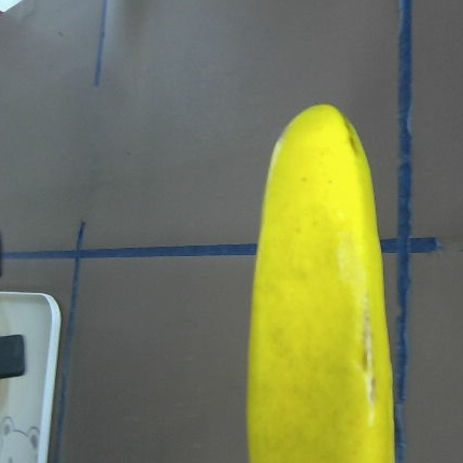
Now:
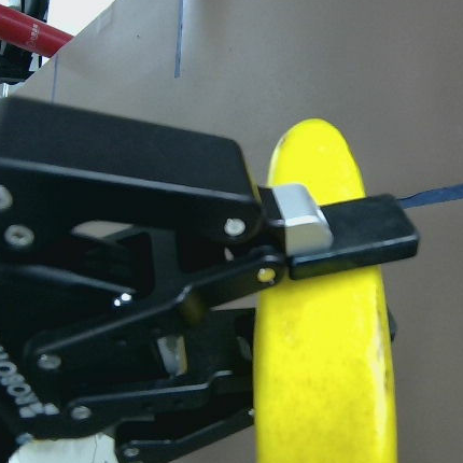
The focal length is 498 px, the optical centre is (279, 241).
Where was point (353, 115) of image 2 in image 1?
[253, 160]
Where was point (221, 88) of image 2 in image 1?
[137, 107]
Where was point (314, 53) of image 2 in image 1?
[224, 92]
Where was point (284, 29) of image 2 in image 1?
[199, 62]
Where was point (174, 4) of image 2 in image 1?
[98, 10]
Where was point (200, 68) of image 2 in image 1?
[119, 82]
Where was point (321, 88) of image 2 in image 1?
[227, 128]
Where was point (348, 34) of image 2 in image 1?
[254, 81]
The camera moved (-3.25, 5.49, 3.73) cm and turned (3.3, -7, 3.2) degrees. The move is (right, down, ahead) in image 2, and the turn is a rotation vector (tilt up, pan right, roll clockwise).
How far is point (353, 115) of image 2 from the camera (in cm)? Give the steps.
Match in image 1: (253, 160)
Lens distortion: small
With the camera's turn undone = (253, 160) rotated by (-3.3, 7, -3.2) degrees = (310, 189)
Parallax in y = 189 − 115 = 74 px
Pixels from centre = 189 − 241 = -52 px
Depth = (focal length × move down − pixels from centre × move ahead) ÷ parallax = (498 × 5.49 − (-52) × 3.73) ÷ 74 = (2734.02 − (-193.96)) ÷ 74 = 2927.98 ÷ 74 = 39.6 cm
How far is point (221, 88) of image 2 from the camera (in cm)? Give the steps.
Match in image 1: (137, 107)
Lens distortion: small
With the camera's turn undone = (137, 107) rotated by (-3.3, 7, -3.2) degrees = (196, 147)
Parallax in y = 147 − 88 = 59 px
Pixels from centre = 147 − 241 = -94 px
Depth = (focal length × move down − pixels from centre × move ahead) ÷ parallax = (498 × 5.49 − (-94) × 3.73) ÷ 59 = (2734.02 − (-350.62)) ÷ 59 = 3084.64 ÷ 59 = 52.3 cm
